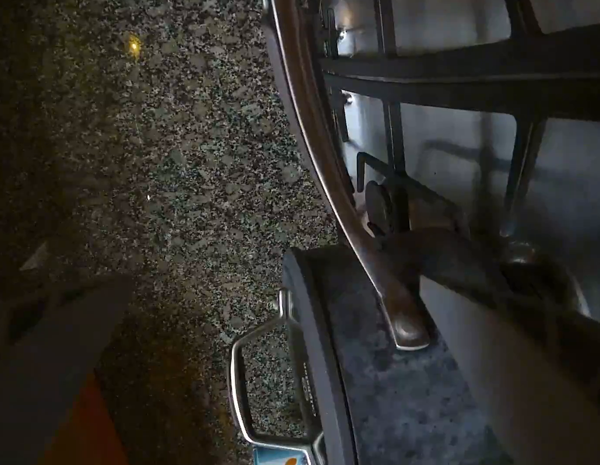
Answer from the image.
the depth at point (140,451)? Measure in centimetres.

78.1 centimetres

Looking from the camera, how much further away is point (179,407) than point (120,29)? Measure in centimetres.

23.2 centimetres

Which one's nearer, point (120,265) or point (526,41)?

point (526,41)

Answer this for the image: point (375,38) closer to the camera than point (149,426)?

yes

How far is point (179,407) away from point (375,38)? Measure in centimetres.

69.2 centimetres

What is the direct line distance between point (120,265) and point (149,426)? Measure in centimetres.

31.9 centimetres

